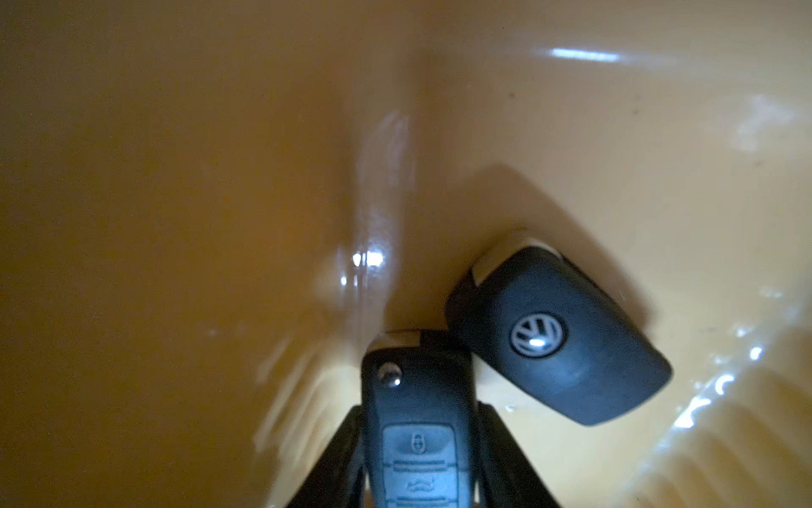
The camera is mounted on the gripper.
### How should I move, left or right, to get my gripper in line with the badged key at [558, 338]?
Right

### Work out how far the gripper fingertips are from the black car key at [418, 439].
~1.7 cm

